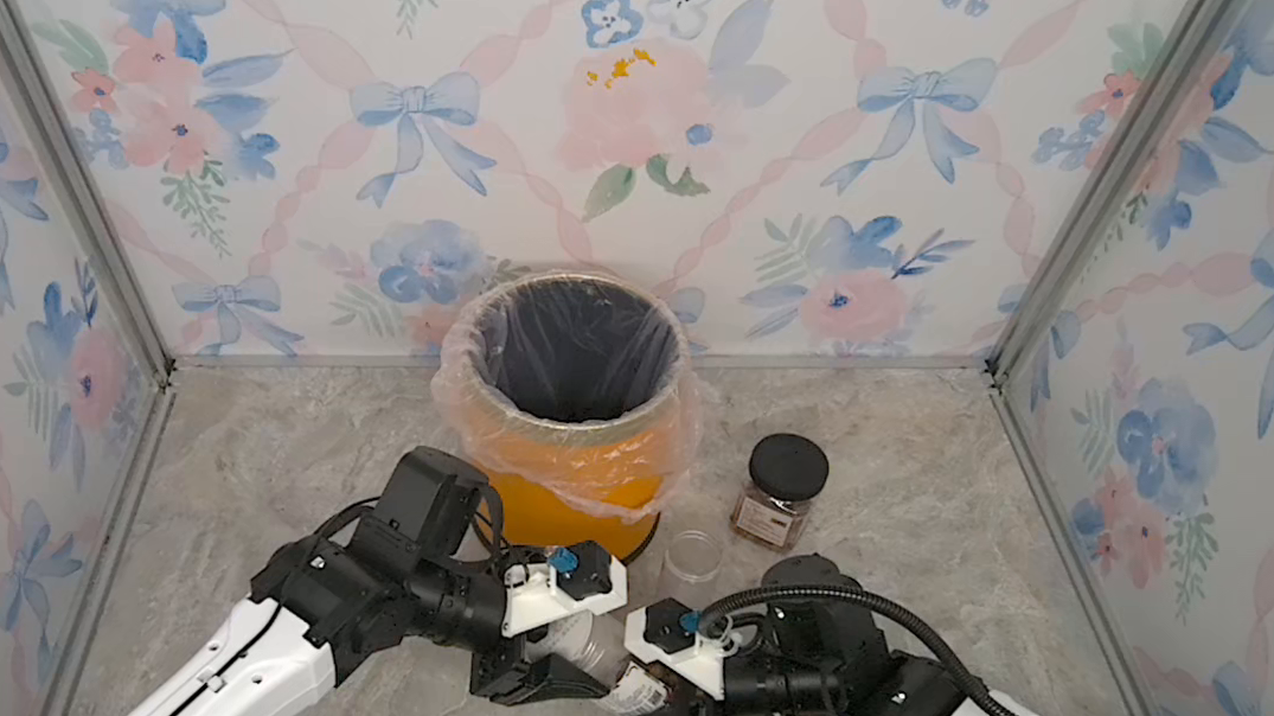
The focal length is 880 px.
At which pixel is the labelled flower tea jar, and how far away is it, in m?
(788, 466), 0.992 m
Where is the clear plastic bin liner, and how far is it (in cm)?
(539, 377), 102.9 cm
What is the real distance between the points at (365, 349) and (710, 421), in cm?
48.7
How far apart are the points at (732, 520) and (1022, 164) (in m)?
0.538
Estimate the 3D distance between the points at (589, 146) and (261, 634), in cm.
72.1
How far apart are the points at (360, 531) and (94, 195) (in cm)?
70.3
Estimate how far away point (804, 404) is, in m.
1.193
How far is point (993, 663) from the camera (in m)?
0.957
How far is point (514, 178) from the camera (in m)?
1.052
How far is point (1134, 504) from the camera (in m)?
1.013
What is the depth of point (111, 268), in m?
1.105
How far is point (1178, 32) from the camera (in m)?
0.901
